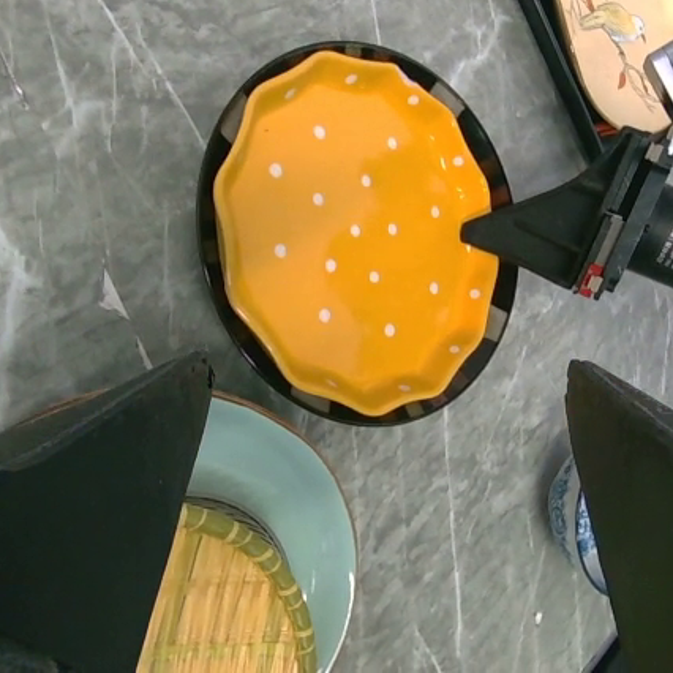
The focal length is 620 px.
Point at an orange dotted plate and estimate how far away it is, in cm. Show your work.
Position in the image: (348, 184)
Edge pixels: (334, 52), (376, 414)
Size in the image = sqrt((376 - 334)**2 + (414 - 52)**2) = 364 px
Actual size ~ 19.6 cm
Distance = focal length * actual size / size in the image = 620 * 19.6 / 364 = 33.4 cm
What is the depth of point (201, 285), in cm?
33.4
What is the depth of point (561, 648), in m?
0.487
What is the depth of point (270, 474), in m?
0.287
